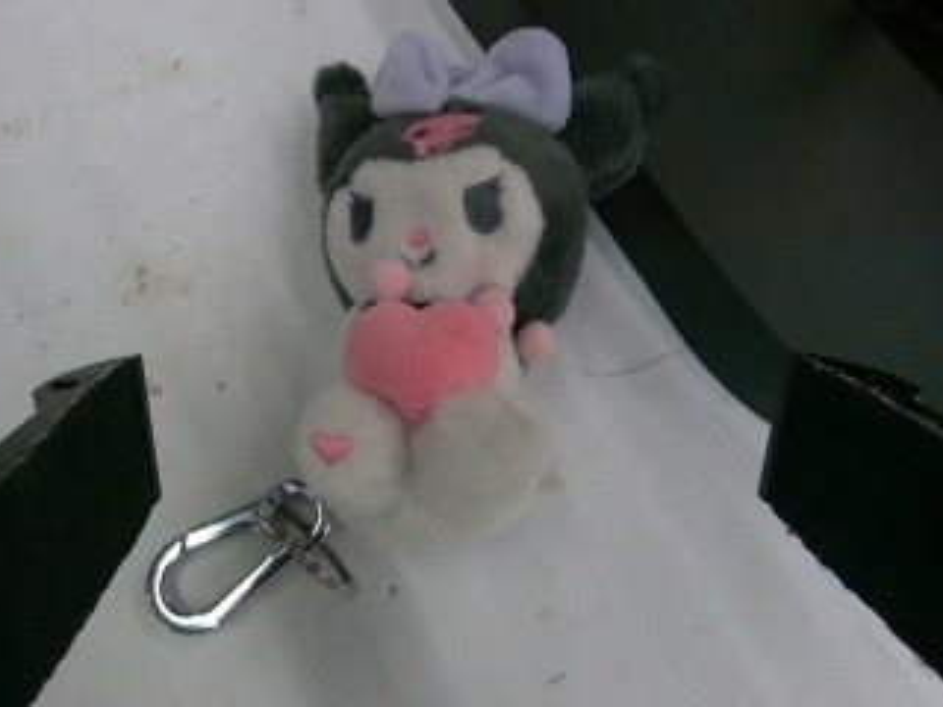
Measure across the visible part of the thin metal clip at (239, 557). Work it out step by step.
True size: about 4.4 cm
Edges: (149, 583), (328, 533)
Size in pixels = sqrt((328 - 149)^2 + (583 - 533)^2) = 186 px
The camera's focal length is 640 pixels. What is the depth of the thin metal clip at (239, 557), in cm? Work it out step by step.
Distance = focal length * true size / size in pixels = 640 * 4.4 / 186 = 15.1 cm
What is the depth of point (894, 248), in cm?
19.5
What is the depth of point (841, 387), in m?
0.08
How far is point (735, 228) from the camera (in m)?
0.19
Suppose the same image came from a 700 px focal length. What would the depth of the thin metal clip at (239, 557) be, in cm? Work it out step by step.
Distance = focal length * true size / size in pixels = 700 * 4.4 / 186 = 16.6 cm
